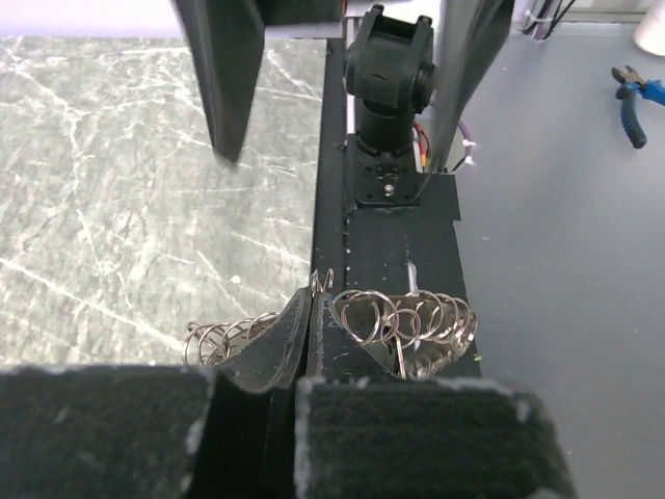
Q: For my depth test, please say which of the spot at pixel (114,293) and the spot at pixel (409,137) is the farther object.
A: the spot at pixel (409,137)
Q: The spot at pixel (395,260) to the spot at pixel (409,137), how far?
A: 0.152 m
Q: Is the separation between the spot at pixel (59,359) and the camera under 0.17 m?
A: no
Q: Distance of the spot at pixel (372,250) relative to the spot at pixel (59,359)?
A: 0.306 m
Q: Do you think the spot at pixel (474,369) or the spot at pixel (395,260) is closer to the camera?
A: the spot at pixel (474,369)
